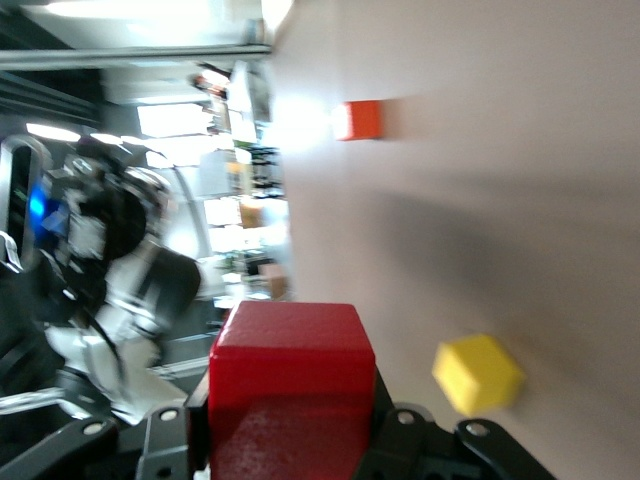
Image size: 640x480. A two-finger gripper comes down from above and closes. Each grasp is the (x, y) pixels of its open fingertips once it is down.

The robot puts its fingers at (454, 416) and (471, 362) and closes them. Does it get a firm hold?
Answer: No

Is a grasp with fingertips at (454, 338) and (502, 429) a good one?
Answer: Yes

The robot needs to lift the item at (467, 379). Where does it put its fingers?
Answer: [[474, 329], [495, 417]]

